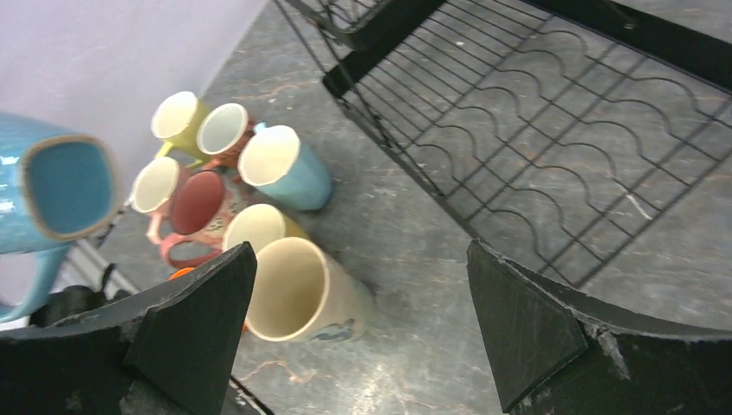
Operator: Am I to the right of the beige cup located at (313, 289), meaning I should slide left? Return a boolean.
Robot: true
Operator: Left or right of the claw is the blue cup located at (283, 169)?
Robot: left
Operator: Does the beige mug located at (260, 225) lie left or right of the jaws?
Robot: left
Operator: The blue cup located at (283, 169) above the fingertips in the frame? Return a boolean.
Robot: true
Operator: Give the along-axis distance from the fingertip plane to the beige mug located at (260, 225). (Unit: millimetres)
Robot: 180
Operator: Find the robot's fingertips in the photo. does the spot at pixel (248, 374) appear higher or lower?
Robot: lower
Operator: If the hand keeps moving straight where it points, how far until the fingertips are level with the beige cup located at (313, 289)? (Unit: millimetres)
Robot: 109
